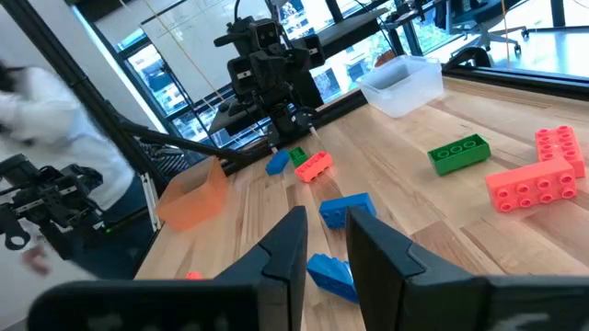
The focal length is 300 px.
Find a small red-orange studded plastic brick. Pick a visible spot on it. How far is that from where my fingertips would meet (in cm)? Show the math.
Where the fingertips would meet: at (329, 216), depth ≈ 10.9 cm
Small red-orange studded plastic brick: at (319, 162), depth ≈ 53.1 cm
Ahead = object depth - fingertip depth = 53.1 - 10.9 = 42.2 cm
Right of the fingertips ≈ 2.4 cm
Down from the fingertips ≈ -2.5 cm
Total distance = sqrt(ahead^2 + right^2 + down^2) = sqrt(42.2^2 + 2.4^2 + (-2.5)^2) = 42.3 cm
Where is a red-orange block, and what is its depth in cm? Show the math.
Pixel: (540, 183)
Edges: (527, 166), (536, 203)
Size in pixels = sqrt((536 - 527)^2 + (203 - 166)^2) = 38 px
Actual size ≈ 3.5 cm
Depth = focal length * actual size / size in pixels = 300 * 3.5 / 38 = 27.6 cm
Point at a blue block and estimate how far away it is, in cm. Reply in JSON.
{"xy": [329, 272], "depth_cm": 28.6}
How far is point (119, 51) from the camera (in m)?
3.13
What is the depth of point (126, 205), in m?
0.83
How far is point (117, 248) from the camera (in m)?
0.85
